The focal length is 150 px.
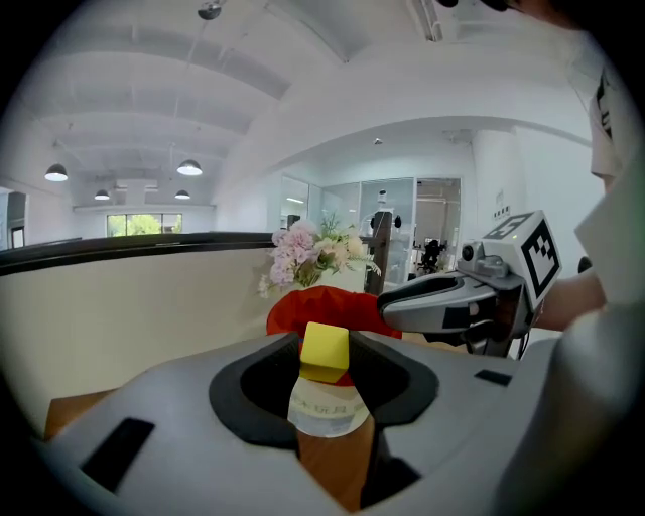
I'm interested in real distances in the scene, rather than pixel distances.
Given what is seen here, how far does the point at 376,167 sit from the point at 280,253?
12.023 feet

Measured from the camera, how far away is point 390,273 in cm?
340.5

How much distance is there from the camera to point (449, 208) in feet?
9.511

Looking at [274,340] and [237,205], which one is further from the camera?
[237,205]

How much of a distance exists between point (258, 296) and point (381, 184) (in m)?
3.649

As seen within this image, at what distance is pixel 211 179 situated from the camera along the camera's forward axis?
4020 mm

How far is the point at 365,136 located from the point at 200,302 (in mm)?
2036

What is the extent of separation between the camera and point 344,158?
3352 millimetres

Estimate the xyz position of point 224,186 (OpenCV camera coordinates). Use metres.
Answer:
(-2.930, -2.078, 3.779)

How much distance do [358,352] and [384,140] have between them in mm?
3774

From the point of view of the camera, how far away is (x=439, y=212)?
10.543 feet

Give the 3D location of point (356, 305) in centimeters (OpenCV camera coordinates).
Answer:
(5.9, 8.9, 26.8)

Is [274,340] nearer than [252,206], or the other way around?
[274,340]

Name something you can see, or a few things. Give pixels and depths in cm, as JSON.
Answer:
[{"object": "yellow block", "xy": [326, 349], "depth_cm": 10.3}, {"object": "red container", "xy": [293, 308], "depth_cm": 23.7}]

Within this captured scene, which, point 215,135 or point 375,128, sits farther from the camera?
point 215,135

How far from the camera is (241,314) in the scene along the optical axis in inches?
13.27

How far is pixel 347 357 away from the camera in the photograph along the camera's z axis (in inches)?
3.96

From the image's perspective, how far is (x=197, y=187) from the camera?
3729 mm
